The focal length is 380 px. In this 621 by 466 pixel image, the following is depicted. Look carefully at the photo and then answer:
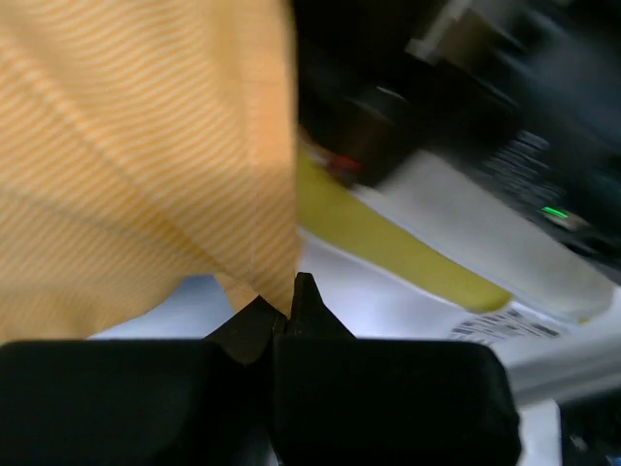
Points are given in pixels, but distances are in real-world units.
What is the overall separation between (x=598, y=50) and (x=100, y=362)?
9.8cm

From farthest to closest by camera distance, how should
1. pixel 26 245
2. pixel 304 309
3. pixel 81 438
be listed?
1. pixel 26 245
2. pixel 304 309
3. pixel 81 438

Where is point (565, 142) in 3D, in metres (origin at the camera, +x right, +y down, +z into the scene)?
(0.056, -0.021, 0.082)

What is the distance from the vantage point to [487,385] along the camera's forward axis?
0.031 metres

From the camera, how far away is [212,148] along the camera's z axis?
13.2 centimetres

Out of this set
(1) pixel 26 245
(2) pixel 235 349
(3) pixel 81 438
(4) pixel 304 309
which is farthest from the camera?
(1) pixel 26 245

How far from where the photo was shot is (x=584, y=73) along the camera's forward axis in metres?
0.075

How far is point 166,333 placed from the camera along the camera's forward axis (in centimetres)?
22.9

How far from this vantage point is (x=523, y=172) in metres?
0.092

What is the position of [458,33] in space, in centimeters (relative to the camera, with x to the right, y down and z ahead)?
(3.0, -4.2, 7.7)

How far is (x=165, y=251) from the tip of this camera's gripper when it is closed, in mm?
59

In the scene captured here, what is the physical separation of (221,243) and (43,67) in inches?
3.41

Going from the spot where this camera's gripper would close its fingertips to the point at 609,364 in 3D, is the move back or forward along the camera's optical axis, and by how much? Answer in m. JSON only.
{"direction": "forward", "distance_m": 0.294}

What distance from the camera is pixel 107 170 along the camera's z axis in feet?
0.461

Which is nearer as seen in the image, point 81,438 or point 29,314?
point 81,438

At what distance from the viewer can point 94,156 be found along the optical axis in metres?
0.139

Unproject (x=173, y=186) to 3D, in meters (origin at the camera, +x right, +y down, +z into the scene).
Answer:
(-0.050, -0.018, 0.136)

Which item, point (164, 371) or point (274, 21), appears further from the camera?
point (274, 21)

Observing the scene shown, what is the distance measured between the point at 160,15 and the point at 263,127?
0.163 ft

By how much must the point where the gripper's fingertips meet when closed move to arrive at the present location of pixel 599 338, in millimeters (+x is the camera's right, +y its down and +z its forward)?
(342, 101, 286)

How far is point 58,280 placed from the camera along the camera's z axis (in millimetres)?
162

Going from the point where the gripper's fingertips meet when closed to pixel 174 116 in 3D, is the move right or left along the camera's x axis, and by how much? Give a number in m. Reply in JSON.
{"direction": "left", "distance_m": 0.043}

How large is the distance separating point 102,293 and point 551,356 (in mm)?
444

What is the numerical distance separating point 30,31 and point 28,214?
65 mm

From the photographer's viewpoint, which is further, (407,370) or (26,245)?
(26,245)

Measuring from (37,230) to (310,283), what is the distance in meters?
0.112

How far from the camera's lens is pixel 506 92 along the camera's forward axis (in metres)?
0.079
